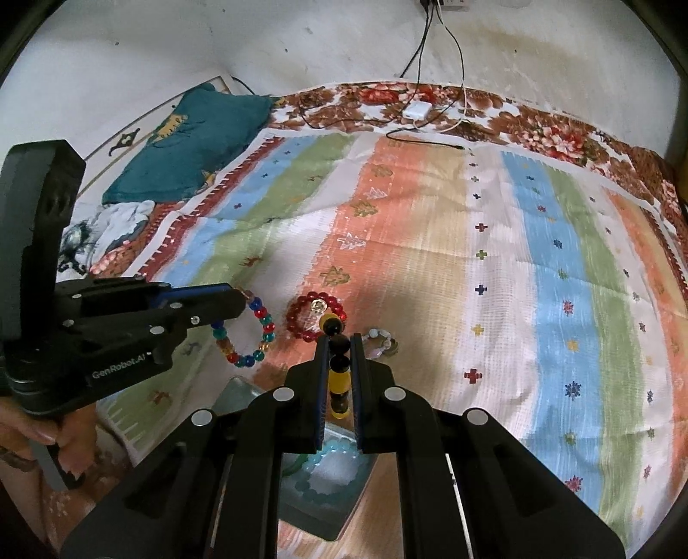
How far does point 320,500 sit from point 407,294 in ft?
0.827

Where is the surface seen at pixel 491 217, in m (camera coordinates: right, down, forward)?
(0.242, -0.104, 0.374)

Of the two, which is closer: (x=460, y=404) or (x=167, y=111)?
(x=460, y=404)

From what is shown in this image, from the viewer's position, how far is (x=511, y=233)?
13.55 inches

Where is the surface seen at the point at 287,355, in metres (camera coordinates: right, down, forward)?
(-0.063, 0.083, 0.287)

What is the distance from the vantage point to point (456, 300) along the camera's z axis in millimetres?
304

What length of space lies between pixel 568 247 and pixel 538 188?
7.22 inches

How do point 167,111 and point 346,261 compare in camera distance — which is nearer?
point 346,261

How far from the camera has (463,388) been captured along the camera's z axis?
237 millimetres

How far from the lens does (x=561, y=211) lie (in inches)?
14.94

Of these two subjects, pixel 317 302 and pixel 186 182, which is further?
pixel 186 182

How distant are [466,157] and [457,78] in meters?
0.481

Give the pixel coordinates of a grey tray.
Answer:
(340, 512)

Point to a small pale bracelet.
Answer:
[379,342]

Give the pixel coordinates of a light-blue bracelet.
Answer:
[327,460]

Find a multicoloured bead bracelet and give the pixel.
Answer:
(245, 331)

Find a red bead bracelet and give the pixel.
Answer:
(314, 318)

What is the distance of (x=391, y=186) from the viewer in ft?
1.542

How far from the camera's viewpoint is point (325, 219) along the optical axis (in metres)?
0.414

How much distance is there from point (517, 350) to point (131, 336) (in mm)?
333

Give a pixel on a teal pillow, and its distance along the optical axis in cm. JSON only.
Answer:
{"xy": [189, 142], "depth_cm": 60.0}

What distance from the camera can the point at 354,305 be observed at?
0.322 metres

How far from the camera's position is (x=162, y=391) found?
0.835 ft
